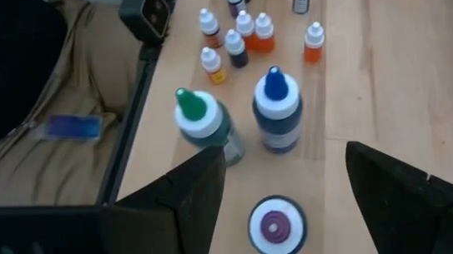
The purple-capped bottle at x=277, y=223 — how much sideways and how much up or down to line up, in mm? Use signs: + is right and down. [-2, +45]
At what distance from the camera does the purple-capped bottle at x=277, y=223 appear, in mm? 132
